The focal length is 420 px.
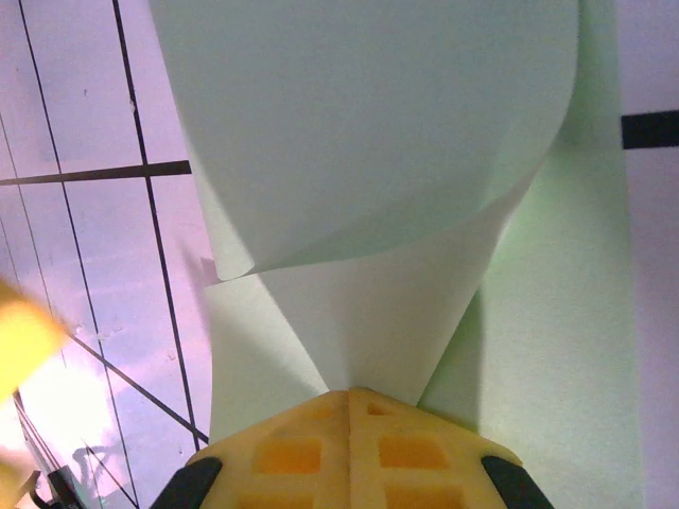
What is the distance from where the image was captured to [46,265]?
0.27 m

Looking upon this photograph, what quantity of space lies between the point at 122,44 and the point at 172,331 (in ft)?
0.32

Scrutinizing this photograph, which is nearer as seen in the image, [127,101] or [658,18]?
[658,18]

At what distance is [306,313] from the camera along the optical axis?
93mm

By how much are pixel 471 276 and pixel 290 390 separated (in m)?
0.06

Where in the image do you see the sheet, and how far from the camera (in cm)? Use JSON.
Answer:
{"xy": [371, 127], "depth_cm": 7.2}

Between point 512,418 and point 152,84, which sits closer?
point 512,418

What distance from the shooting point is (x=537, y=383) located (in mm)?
64

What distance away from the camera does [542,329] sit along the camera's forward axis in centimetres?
6.2

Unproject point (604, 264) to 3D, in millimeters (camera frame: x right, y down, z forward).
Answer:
(35, 1, 55)

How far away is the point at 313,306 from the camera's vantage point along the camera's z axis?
9.0cm

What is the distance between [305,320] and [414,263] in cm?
3.3

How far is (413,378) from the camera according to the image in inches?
3.11

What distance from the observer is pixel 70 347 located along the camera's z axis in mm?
282

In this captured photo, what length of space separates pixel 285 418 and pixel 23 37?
22.6 centimetres

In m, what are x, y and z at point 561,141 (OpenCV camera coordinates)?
(0.029, -0.015, 0.055)

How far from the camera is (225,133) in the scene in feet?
0.33
